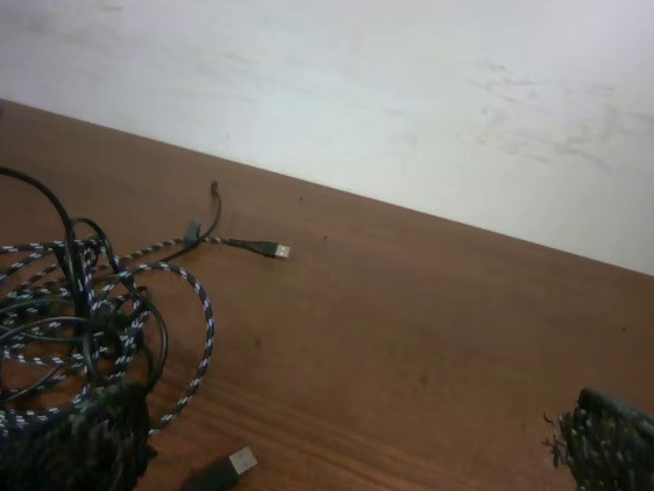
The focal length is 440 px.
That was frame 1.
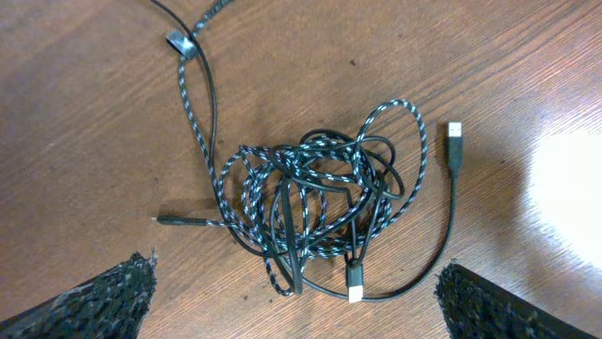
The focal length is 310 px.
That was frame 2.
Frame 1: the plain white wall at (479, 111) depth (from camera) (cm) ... 54.0
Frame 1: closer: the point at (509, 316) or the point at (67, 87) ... point at (509, 316)
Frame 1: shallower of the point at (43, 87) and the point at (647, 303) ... point at (647, 303)
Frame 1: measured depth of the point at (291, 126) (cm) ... 62.9
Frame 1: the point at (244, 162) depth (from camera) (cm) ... 67.8
